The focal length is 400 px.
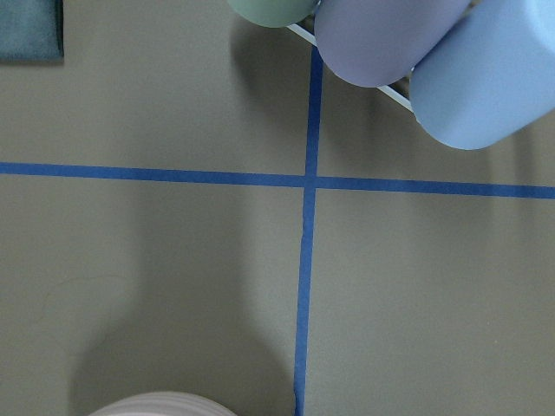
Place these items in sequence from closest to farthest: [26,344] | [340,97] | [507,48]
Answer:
[507,48]
[340,97]
[26,344]

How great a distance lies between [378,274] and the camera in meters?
0.34

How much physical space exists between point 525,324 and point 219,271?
261 mm

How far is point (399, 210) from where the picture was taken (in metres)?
0.34

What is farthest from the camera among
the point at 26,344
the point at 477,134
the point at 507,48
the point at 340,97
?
the point at 26,344

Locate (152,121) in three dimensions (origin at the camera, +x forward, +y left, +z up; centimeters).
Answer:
(34.1, 10.8, 7.2)

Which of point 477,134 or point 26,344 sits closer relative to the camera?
point 477,134

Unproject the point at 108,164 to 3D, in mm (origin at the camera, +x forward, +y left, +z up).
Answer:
(345, 146, 37)

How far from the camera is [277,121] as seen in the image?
33.7 centimetres

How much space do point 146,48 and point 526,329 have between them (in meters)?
0.40

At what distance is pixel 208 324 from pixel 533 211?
290 millimetres

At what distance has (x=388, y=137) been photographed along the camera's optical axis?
1.092ft

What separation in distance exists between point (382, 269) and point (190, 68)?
0.23m

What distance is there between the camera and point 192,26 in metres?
0.34

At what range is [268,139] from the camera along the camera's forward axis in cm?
33.8

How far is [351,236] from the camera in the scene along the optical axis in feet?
1.11

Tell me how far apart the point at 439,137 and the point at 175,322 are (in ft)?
0.85

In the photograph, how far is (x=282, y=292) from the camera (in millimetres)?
344

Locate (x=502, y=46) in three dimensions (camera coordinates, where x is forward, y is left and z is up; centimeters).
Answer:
(18.7, -10.5, 7.5)

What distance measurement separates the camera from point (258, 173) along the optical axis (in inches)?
13.38

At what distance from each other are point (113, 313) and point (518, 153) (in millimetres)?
369

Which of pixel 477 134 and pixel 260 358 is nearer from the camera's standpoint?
pixel 477 134

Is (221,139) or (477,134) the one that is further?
(221,139)
